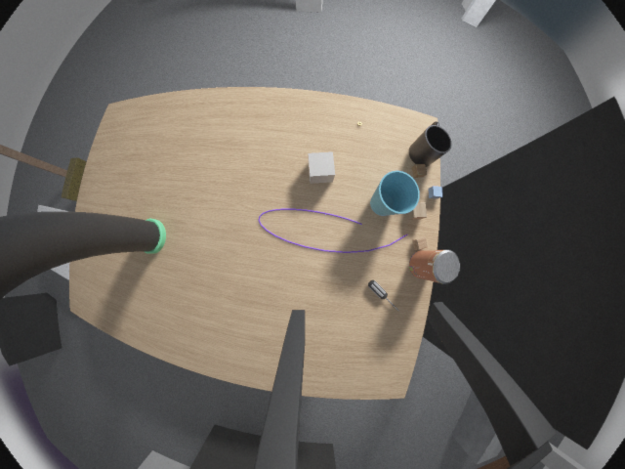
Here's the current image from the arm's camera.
The distance between the lens and the cup at (395,194) is 49.7cm.
The distance between the lens and the screwdriver at (379,291) is 48.6cm.
Seen from the camera, the surface at (237,187) lies at a depth of 51.8cm.
From the lens, the cube at (321,167) is about 47.0cm away.
